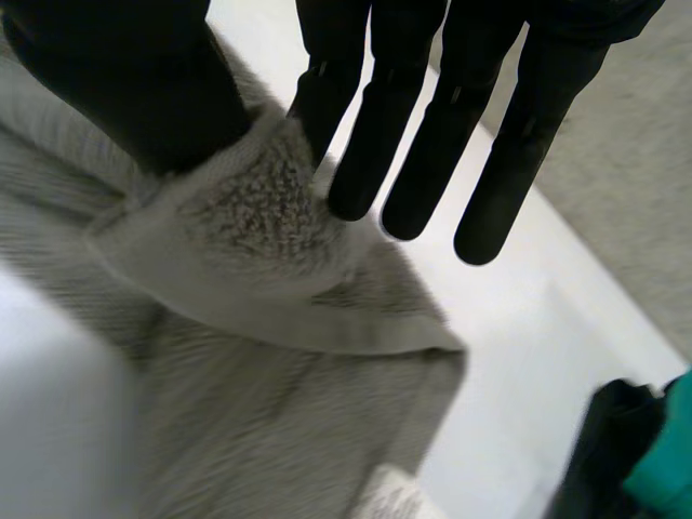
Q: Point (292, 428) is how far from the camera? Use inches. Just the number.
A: 6.4
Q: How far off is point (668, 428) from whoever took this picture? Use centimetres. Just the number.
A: 21.9
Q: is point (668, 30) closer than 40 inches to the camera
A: Yep
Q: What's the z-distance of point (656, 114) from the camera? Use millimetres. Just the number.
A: 463
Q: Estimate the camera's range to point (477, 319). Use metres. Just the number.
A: 0.292
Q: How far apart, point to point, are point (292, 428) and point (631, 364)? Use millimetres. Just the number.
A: 387
